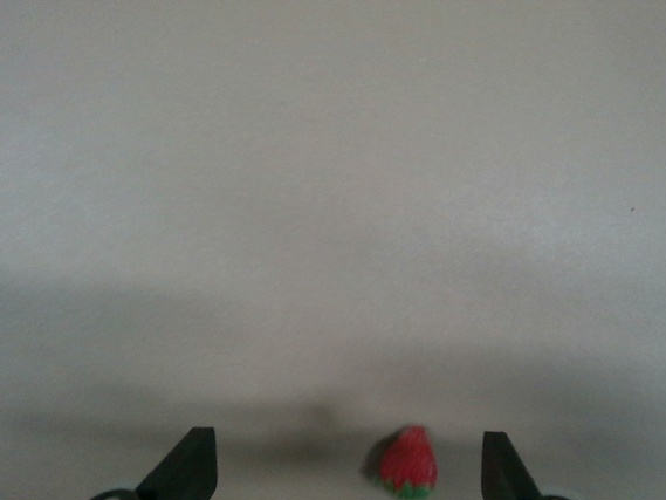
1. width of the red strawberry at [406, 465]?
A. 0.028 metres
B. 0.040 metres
A
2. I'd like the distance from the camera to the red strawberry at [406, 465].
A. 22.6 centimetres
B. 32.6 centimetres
A
